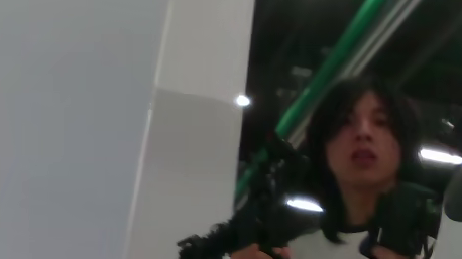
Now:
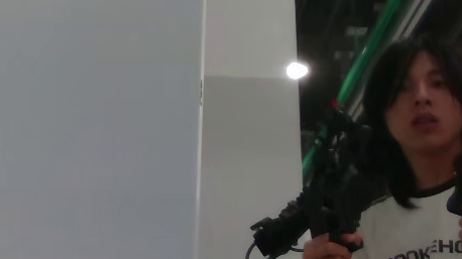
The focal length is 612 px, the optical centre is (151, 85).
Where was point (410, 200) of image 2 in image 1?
[338, 234]
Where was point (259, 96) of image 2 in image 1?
[203, 116]
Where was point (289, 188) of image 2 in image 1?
[218, 211]
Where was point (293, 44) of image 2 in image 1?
[243, 71]
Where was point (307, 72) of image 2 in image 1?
[250, 102]
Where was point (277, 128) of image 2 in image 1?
[216, 150]
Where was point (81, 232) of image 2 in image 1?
[6, 218]
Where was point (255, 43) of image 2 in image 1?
[207, 64]
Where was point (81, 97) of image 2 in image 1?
[28, 79]
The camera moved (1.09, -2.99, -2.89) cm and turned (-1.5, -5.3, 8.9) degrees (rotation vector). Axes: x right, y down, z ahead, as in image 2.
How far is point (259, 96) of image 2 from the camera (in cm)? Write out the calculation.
Same point in image 1: (203, 116)
Lens distortion: small
With the camera's turn undone = (203, 116) rotated by (1.5, 5.3, -8.9) degrees = (263, 87)
Shift in y = 87 - 96 = -9 px, too small to triangulate
Estimated depth: about 204.5 cm
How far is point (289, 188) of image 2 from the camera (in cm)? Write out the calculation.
Same point in image 1: (218, 211)
Lens distortion: small
With the camera's turn undone = (218, 211) rotated by (1.5, 5.3, -8.9) degrees = (293, 180)
Shift in y = 180 - 188 = -8 px, too small to triangulate
Estimated depth: about 190.6 cm
